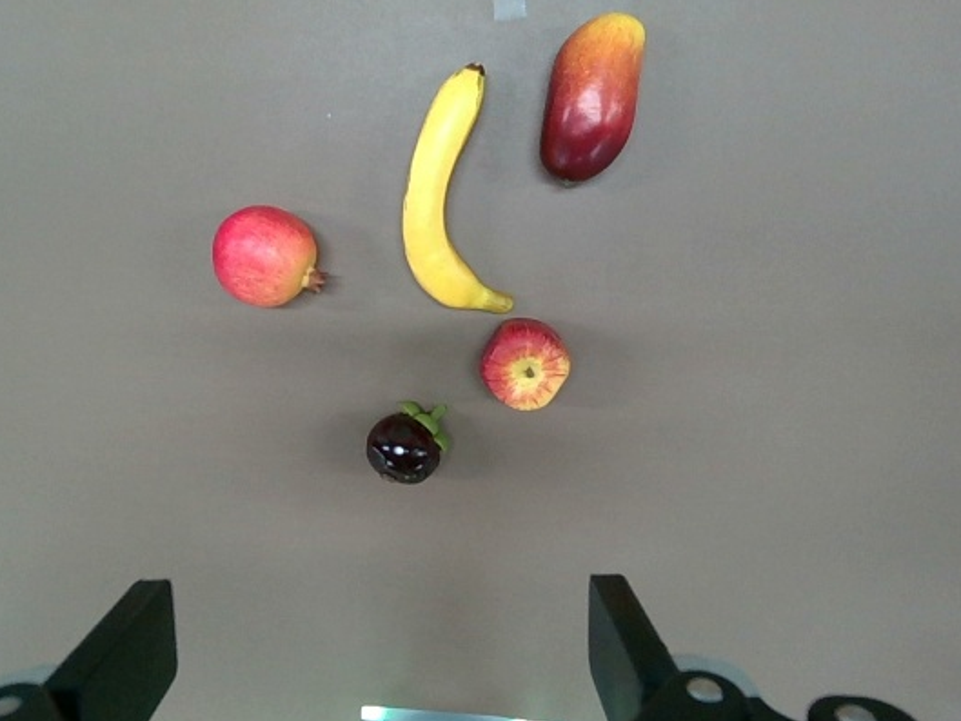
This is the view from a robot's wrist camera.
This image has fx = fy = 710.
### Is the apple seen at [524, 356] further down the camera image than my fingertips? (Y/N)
N

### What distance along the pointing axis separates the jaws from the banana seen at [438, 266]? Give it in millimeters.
386 millimeters

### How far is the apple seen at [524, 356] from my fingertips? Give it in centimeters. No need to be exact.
37 centimeters

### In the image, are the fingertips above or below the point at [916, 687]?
above

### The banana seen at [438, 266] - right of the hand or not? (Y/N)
Y

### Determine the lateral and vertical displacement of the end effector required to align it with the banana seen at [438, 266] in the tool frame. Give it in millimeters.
right: 16 millimeters; up: 76 millimeters

